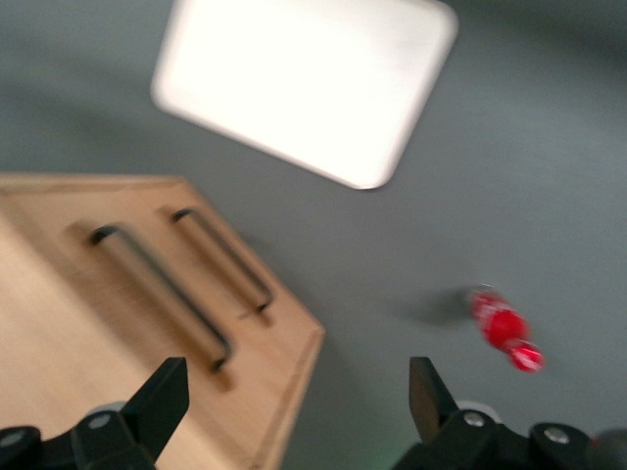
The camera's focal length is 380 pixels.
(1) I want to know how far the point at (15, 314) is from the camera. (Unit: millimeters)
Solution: 285 millimeters
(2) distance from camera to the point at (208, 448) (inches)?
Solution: 11.1 inches
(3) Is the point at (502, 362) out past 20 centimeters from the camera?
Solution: yes
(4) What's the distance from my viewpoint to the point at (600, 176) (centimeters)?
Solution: 52.1 centimeters
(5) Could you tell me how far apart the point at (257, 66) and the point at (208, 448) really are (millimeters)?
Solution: 504 millimeters
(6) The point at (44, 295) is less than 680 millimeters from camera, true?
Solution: yes
